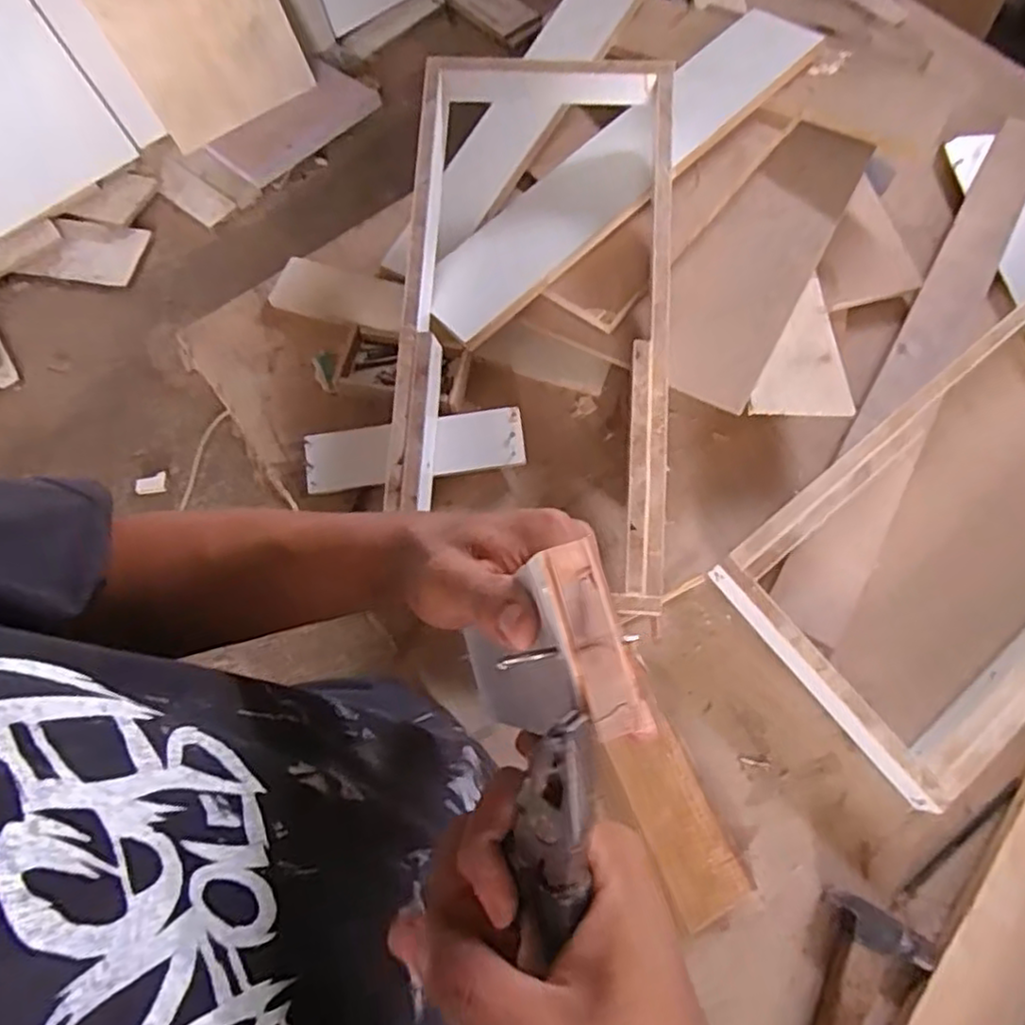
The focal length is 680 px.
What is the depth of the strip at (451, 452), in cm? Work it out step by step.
Edge pixels: (305, 468), (523, 435)
Real span ≈ 24.6 cm
Span in the image = √((523 - 305)² + (468 - 435)²) = 220 px
Distance from the camera = focal length · real span / span in the image = 680 · 24.6 / 220 = 76.0 cm
